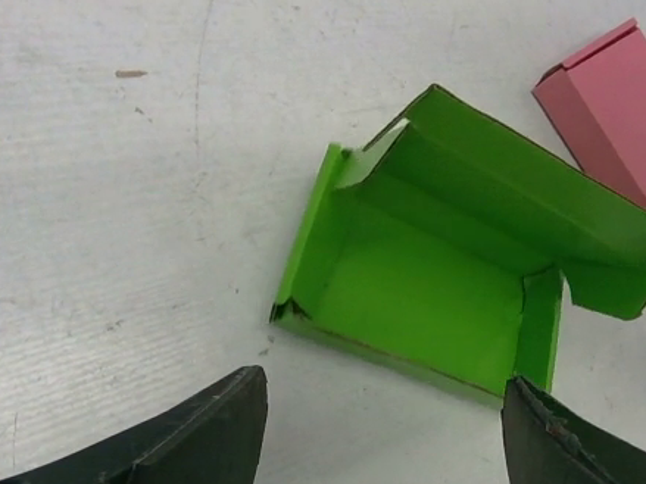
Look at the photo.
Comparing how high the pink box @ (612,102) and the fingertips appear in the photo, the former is higher.
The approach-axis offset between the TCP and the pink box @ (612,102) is 22.9 cm.
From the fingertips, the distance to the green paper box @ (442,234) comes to 14.6 cm.
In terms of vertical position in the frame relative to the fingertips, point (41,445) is further down.
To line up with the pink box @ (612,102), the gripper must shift right.
